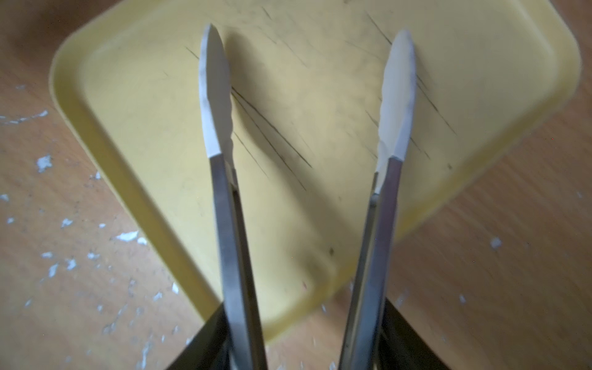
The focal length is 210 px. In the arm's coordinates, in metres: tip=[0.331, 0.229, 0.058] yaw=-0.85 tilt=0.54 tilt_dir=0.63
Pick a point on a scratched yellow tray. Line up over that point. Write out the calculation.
Scratched yellow tray: pixel (304, 96)
Spot straight below the gripper: (297, 269)
Offset right in the image ≈ 0.004 m
Offset up in the image ≈ 0.111 m
Image right, in the arm's axes = (cos(yaw), sin(yaw)) = (cos(-0.85), sin(-0.85)) = (0.660, -0.751)
Image up, in the arm's axes = (-sin(yaw), cos(yaw)) = (0.751, 0.660)
Move = offset right × image right + offset up × image up = 0.004 × (0.660, -0.751) + 0.111 × (0.751, 0.660) = (0.086, 0.070) m
New position = tip + move = (0.331, 0.229) + (0.086, 0.070) = (0.417, 0.299) m
Distance to move = √(0.086² + 0.070²) = 0.111 m
Lined up before the move (within 0.02 m)? 0.111 ≥ 0.02, so no
